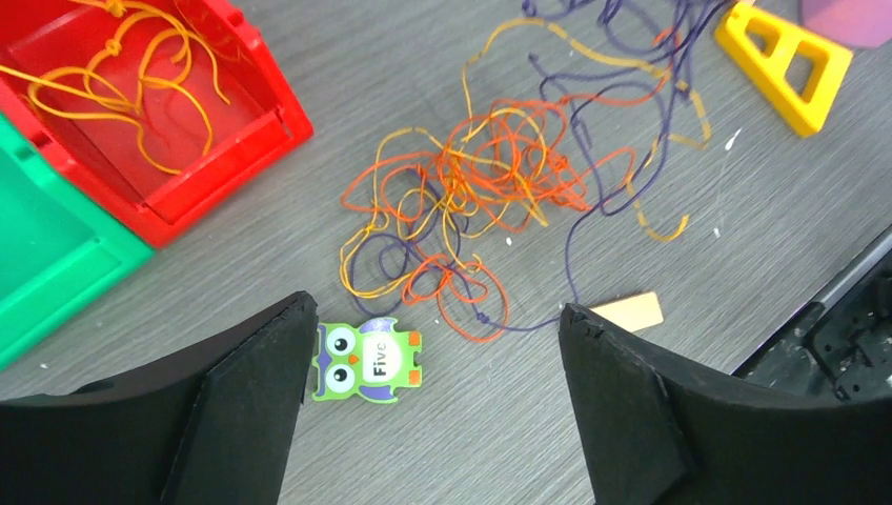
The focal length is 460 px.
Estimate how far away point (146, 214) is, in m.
0.25
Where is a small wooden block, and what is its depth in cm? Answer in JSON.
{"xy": [633, 312], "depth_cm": 33.9}
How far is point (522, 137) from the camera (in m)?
0.36
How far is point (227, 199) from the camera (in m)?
0.31
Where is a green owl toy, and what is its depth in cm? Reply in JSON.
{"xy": [363, 362], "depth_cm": 29.0}
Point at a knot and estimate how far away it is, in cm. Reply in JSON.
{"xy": [113, 44], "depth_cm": 29.9}
